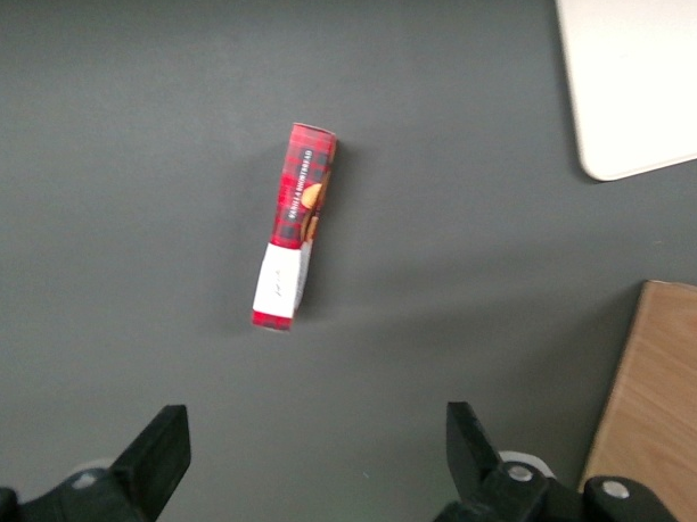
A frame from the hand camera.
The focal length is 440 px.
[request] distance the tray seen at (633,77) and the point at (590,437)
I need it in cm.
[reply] around 46.6 centimetres
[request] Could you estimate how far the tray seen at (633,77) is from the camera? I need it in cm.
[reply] around 51.2 centimetres
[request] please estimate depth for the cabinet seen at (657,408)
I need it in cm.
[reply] around 51.0 centimetres
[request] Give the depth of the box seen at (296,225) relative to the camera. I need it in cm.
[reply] around 43.4 centimetres
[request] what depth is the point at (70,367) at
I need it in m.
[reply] around 0.570 metres
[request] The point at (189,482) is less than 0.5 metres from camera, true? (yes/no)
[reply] no
